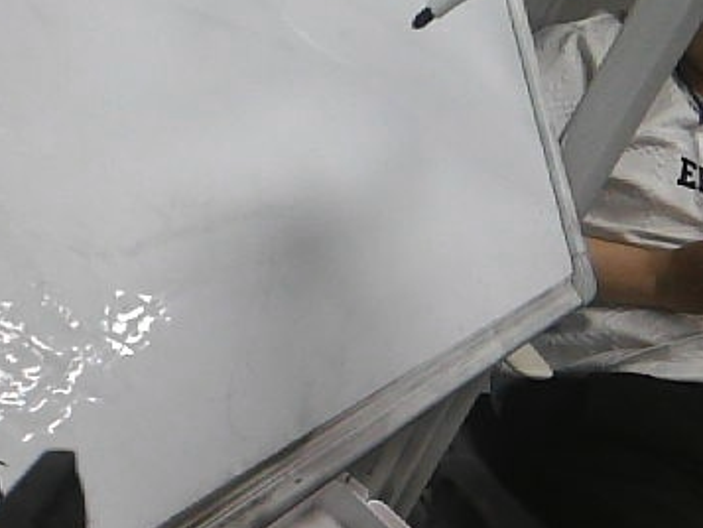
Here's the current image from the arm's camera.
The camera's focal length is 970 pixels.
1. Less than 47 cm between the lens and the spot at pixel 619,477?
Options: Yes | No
No
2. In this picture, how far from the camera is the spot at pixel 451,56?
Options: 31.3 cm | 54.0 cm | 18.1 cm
54.0 cm
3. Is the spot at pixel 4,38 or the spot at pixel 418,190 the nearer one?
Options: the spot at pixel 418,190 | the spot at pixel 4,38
the spot at pixel 4,38
